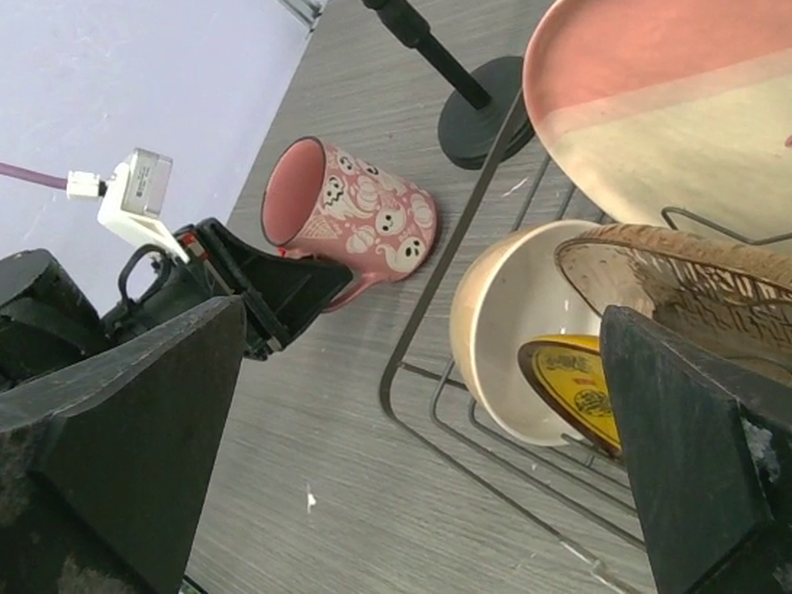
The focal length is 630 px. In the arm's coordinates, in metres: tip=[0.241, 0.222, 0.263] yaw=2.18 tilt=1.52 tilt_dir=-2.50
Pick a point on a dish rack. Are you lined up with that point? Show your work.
Dish rack: pixel (569, 471)
Spot straight below the gripper: (741, 514)
Offset right in the picture ~ -0.089 m
Offset up in the picture ~ 0.037 m
Picture right, in the arm's axes = (cos(yaw), sin(yaw)) = (cos(2.18), sin(2.18)) = (-0.572, 0.820)
Picture up, in the arm's axes = (-sin(yaw), cos(yaw)) = (-0.820, -0.572)
Move = offset right * picture right + offset up * picture up = -0.089 * (-0.572, 0.820) + 0.037 * (-0.820, -0.572) = (0.021, -0.094) m
New position = tip + move = (0.241, 0.222) + (0.021, -0.094) = (0.262, 0.128) m
Distance to move = sqrt(0.021**2 + (-0.094)**2) = 0.096 m
Lined up (within 0.02 m)? 0.096 >= 0.02, so no
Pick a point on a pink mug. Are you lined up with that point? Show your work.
Pink mug: pixel (347, 215)
Spot straight below the gripper: (741, 514)
Offset right in the picture ~ -0.186 m
Offset up in the picture ~ 0.214 m
Picture right, in the arm's axes = (cos(yaw), sin(yaw)) = (cos(2.18), sin(2.18)) = (-0.572, 0.820)
Picture up, in the arm's axes = (-sin(yaw), cos(yaw)) = (-0.820, -0.572)
Move = offset right * picture right + offset up * picture up = -0.186 * (-0.572, 0.820) + 0.214 * (-0.820, -0.572) = (-0.069, -0.275) m
New position = tip + move = (0.241, 0.222) + (-0.069, -0.275) = (0.172, -0.053) m
Distance to move = sqrt((-0.069)**2 + (-0.275)**2) = 0.284 m
Lined up (within 0.02 m)? 0.284 >= 0.02, so no
